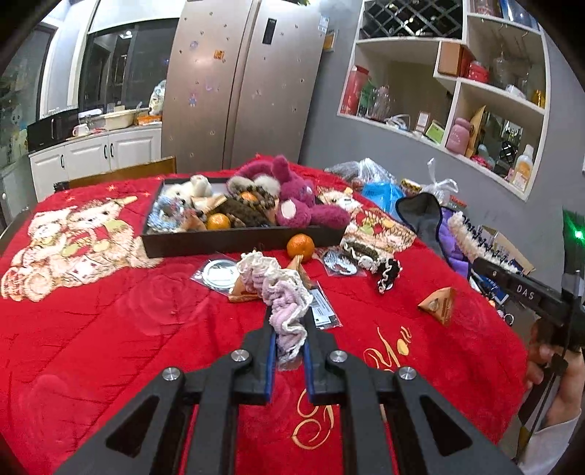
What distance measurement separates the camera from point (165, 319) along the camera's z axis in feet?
0.656

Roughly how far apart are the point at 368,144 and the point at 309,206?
0.786 metres

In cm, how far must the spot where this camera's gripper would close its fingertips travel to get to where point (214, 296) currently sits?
14.0

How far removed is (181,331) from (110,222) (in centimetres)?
27.5

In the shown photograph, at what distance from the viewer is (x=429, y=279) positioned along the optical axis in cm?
34.3

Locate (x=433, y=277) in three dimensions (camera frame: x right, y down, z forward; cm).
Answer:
(27.0, 4.7, 35.2)

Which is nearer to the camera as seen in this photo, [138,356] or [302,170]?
[138,356]

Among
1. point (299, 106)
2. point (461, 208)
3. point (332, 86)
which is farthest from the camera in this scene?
point (299, 106)

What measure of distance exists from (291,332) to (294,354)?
12mm

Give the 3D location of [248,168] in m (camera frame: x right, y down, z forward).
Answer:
(-0.077, -0.162, 0.412)

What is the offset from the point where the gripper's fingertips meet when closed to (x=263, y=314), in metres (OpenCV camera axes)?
(-0.026, 0.033, 0.105)

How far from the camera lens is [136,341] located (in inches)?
6.73

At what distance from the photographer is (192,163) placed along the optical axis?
1.181 m

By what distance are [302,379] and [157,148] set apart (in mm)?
1754

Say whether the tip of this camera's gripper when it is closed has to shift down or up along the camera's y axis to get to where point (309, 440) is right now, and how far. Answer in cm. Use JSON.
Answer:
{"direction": "down", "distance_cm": 11.8}

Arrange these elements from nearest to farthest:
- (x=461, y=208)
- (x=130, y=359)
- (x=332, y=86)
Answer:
(x=130, y=359) < (x=461, y=208) < (x=332, y=86)

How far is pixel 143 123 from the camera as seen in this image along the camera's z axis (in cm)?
125.3

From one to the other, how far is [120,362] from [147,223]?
0.651 ft

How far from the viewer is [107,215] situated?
32.2cm

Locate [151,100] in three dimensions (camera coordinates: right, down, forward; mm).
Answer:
(-1052, -1170, 1196)

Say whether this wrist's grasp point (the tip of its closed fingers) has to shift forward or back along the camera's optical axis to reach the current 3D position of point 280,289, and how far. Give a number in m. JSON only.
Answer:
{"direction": "back", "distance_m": 0.030}

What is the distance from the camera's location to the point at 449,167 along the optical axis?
0.589 meters

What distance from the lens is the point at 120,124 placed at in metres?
1.139

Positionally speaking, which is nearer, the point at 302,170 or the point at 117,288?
the point at 117,288

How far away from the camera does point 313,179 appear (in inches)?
24.75

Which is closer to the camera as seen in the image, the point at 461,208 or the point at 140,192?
the point at 140,192

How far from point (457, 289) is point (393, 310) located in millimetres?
183
